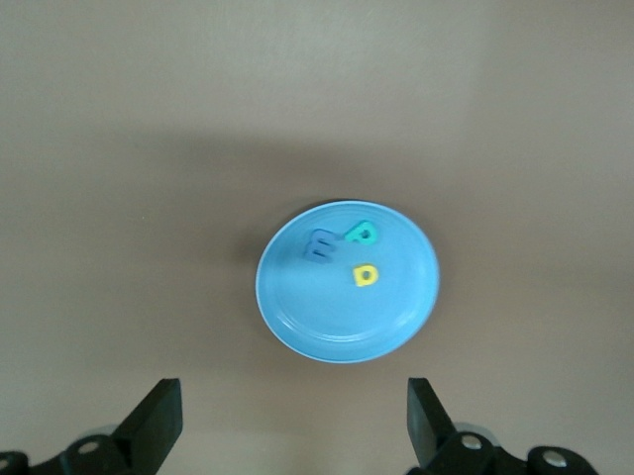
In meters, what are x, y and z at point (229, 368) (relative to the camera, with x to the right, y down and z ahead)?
(-0.111, 0.156, 0.470)

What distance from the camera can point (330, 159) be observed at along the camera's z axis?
0.39m

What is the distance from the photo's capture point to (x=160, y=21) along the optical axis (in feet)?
1.10

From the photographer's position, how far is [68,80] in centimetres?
34.6

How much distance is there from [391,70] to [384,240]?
0.17m

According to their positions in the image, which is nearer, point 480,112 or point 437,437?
point 437,437

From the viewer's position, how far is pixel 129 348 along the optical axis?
0.45 metres

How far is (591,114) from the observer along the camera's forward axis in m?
0.39

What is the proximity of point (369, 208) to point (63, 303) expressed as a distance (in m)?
0.35

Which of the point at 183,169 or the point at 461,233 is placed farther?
the point at 461,233

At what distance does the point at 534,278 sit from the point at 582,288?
6.7cm

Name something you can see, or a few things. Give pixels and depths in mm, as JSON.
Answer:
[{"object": "blue plate", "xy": [327, 317], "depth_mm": 444}]

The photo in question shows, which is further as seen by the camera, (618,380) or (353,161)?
(618,380)

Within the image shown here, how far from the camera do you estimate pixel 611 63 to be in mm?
374

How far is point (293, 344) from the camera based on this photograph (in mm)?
437

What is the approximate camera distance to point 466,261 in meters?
0.44

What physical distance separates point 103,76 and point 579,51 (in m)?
0.45

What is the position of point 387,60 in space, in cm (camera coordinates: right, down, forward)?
(6.4, -17.0, 35.9)
